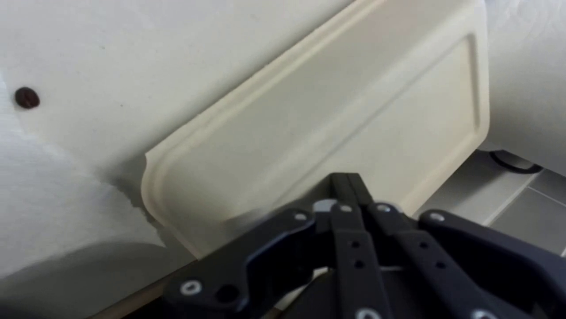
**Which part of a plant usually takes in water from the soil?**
The roots

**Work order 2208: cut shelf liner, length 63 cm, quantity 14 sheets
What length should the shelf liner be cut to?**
63 cm

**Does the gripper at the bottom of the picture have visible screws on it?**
Yes, it does.

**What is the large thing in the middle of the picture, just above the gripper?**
It is a pale cream, rectangular tray or lid with rounded corners.

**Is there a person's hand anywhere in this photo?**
No, there is no hand in view.

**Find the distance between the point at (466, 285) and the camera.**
3.0 in

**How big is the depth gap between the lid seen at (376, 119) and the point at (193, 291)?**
3.3 in

